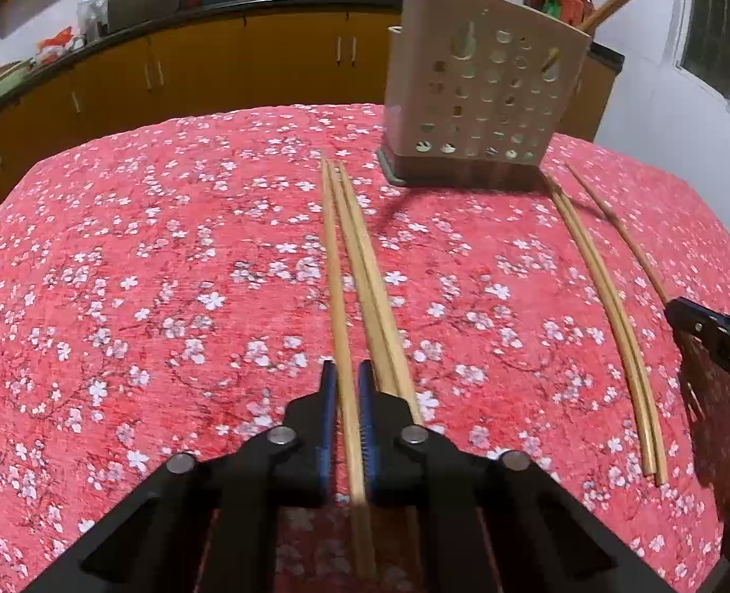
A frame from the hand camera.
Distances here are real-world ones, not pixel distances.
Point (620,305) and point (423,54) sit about 194 mm from each other.
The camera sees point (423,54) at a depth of 146 mm.
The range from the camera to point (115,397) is 110 mm.
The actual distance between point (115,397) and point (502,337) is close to 183 mm.
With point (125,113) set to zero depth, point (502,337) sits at -774 mm.
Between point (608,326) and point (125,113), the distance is 1564 mm.
